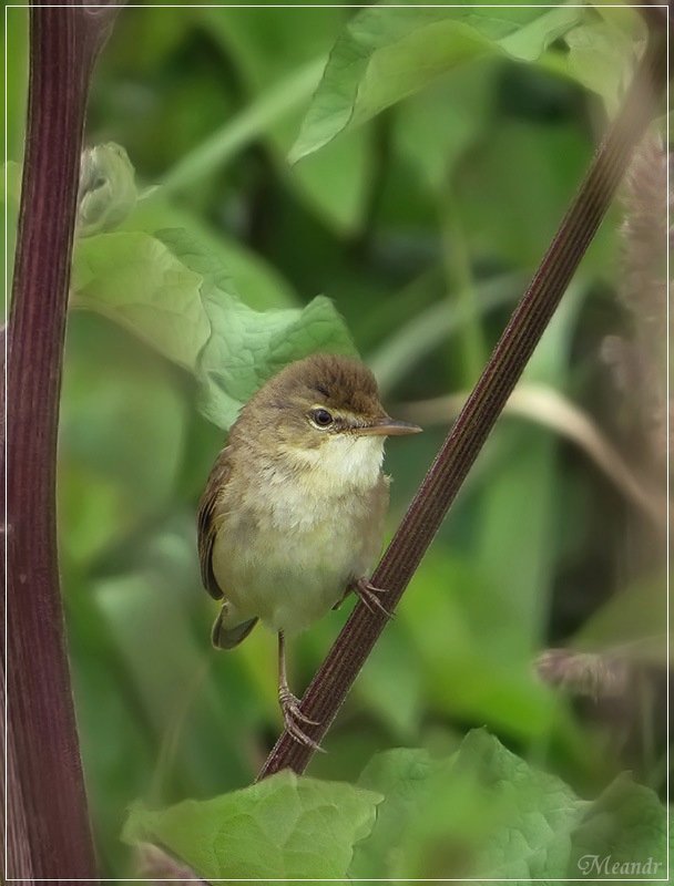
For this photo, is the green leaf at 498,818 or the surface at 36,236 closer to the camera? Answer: I'd say the surface at 36,236.
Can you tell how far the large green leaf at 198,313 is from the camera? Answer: The large green leaf at 198,313 sits about 56.4 centimetres away.
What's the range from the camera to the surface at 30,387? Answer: That's 49.5 centimetres.
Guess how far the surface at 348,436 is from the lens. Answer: The camera is 83.6 centimetres from the surface at 348,436.
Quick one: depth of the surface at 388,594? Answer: Maybe 52.1 centimetres.
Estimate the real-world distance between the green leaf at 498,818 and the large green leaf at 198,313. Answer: Somewhere around 16.3 centimetres.
